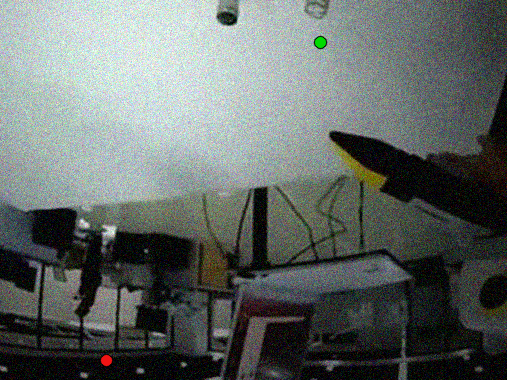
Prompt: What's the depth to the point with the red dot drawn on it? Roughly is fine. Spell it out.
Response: Four hundred ninety-one centimetres

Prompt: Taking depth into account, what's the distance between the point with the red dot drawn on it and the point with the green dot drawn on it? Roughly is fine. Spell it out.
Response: Six hundred eleven centimetres

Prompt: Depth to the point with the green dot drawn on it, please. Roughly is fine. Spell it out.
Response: Twenty-five centimetres

